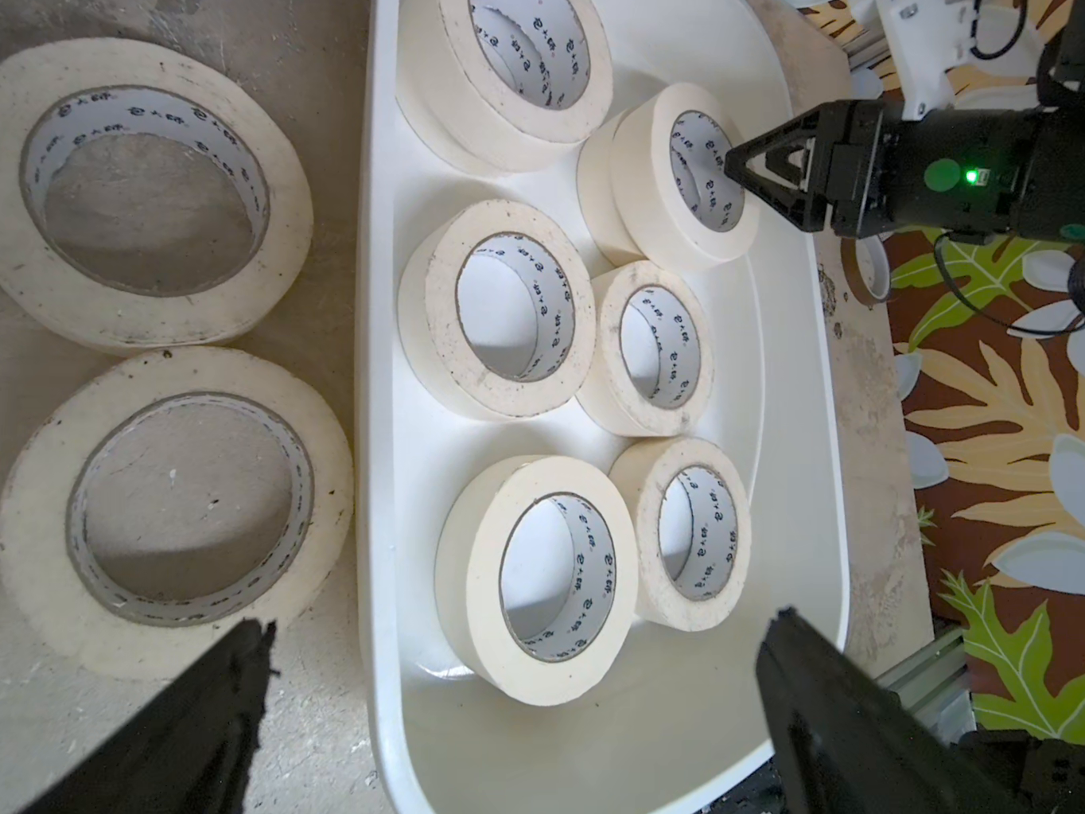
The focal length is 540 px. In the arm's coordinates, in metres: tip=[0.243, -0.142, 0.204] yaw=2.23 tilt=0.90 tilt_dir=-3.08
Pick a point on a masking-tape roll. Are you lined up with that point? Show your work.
Masking-tape roll: pixel (132, 636)
Going straight down, the gripper lands at: (307, 557)
Error right in the picture ~ -0.056 m
Error up in the picture ~ -0.021 m
Picture right, in the arm's axes = (cos(yaw), sin(yaw)) = (cos(2.23), sin(2.23)) = (-0.612, 0.790)
Picture up, in the arm's axes = (-sin(yaw), cos(yaw)) = (-0.790, -0.612)
Move = error right * picture right + error up * picture up = -0.056 * (-0.612, 0.790) + (-0.021) * (-0.790, -0.612) = (0.051, -0.031) m
Target = tip + move = (0.243, -0.142) + (0.051, -0.031) = (0.294, -0.173) m
Length of the move = sqrt(0.051**2 + (-0.031)**2) = 0.060 m
Lined up (within 0.02 m)? 0.060 >= 0.02, so no
